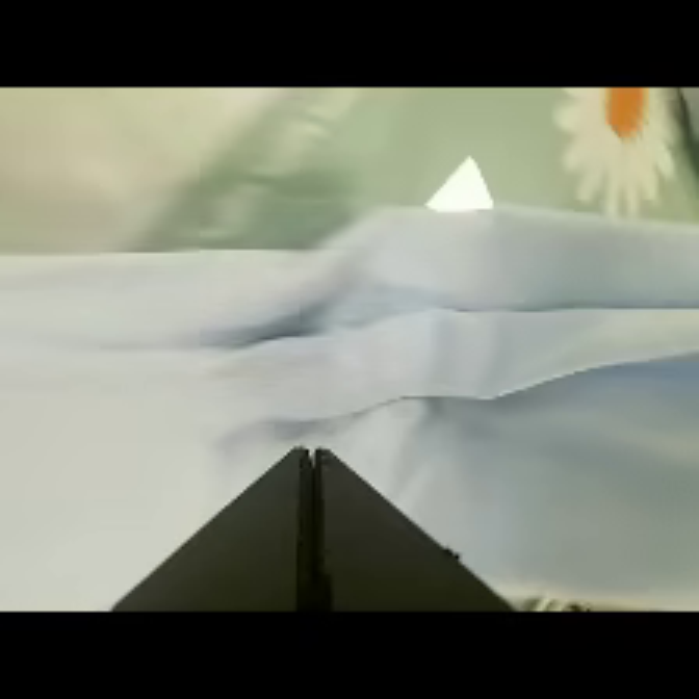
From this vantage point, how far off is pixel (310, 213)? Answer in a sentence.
That's 29.8 cm.
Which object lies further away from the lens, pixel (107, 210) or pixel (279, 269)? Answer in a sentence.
The more distant is pixel (279, 269).
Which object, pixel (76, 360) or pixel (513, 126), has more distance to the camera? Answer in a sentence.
Pixel (513, 126) is deeper.
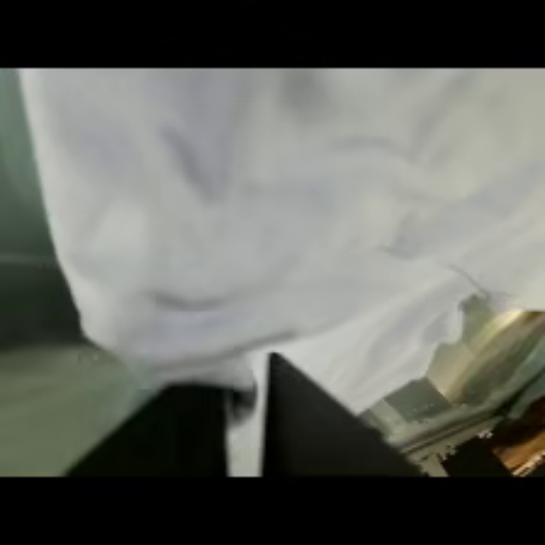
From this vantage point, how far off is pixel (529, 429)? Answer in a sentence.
That's 81.2 cm.
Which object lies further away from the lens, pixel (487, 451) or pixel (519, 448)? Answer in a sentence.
The more distant is pixel (519, 448).
